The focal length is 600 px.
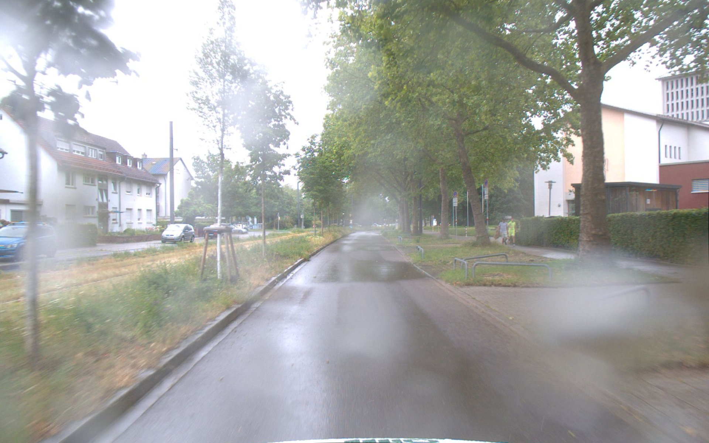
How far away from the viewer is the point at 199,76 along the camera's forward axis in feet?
43.5

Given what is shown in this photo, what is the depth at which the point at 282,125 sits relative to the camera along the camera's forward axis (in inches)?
797

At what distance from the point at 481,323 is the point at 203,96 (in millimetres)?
7915

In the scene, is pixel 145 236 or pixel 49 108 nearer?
pixel 49 108

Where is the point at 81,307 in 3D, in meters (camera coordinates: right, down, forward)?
(-3.73, 1.14, 7.98)

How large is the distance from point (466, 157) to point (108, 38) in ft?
97.1

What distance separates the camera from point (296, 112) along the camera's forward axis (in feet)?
66.3

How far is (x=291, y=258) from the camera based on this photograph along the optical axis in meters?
21.6

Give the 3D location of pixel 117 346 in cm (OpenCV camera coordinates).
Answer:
(-272, 138, 667)

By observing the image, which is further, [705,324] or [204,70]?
[204,70]

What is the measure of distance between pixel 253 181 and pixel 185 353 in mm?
14300

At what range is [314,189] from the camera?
4041 cm

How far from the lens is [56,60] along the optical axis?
19.2 feet

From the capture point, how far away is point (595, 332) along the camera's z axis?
726 cm

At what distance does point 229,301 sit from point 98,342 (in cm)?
316

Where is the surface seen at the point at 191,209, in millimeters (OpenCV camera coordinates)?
(-20950, -1025, 74033)

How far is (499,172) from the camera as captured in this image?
32.9 m

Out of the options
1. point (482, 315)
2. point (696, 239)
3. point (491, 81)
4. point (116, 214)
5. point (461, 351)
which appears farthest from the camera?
point (116, 214)

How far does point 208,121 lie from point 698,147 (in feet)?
238

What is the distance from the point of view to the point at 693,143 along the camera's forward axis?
7114 cm

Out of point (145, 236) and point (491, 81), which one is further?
point (145, 236)

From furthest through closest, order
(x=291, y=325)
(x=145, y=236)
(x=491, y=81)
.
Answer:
(x=145, y=236) → (x=491, y=81) → (x=291, y=325)

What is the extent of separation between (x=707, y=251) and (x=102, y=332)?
15.6m
